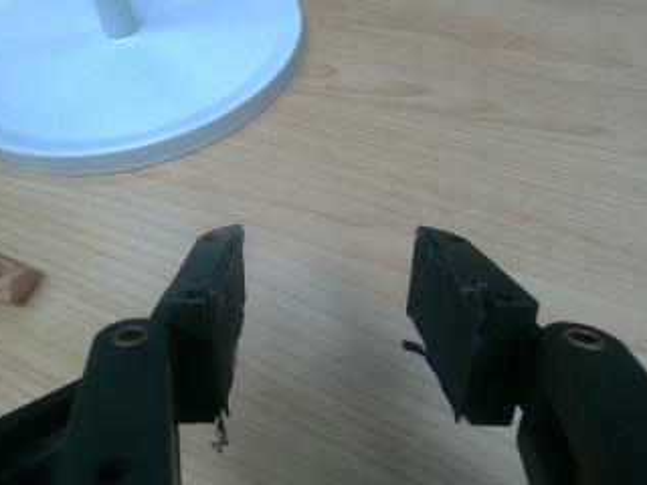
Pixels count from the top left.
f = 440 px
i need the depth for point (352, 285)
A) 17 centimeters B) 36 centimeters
A)
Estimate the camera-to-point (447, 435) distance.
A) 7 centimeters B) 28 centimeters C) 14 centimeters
C)
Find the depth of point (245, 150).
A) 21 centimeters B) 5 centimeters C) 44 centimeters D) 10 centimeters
A)
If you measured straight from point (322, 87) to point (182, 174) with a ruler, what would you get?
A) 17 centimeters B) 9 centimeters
B)
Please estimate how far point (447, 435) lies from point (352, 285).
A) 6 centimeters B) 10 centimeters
A)
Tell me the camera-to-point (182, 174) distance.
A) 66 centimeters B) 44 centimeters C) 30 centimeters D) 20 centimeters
D)
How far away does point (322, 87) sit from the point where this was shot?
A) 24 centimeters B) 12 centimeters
A)
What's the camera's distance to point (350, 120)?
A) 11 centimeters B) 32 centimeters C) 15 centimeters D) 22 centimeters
D)
